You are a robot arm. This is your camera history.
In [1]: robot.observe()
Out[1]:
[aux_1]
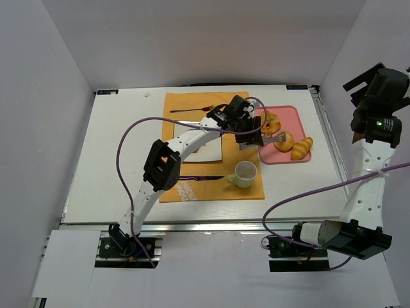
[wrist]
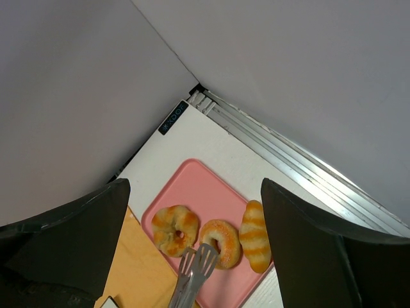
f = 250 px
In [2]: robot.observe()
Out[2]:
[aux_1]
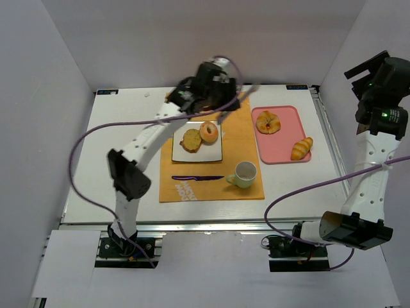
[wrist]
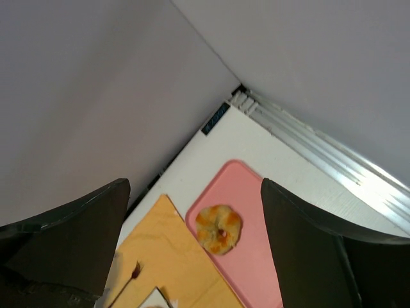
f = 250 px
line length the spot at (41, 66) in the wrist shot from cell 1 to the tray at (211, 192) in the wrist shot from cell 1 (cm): 41.8
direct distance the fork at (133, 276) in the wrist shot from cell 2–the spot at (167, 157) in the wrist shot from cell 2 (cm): 35.6
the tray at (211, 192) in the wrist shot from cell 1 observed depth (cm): 57.9
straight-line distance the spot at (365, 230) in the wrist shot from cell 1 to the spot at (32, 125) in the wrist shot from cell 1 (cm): 59.8
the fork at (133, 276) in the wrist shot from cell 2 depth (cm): 71.3
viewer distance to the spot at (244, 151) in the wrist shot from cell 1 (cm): 57.9
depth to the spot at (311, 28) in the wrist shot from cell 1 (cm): 22.5
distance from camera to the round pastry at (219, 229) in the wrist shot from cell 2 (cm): 58.4
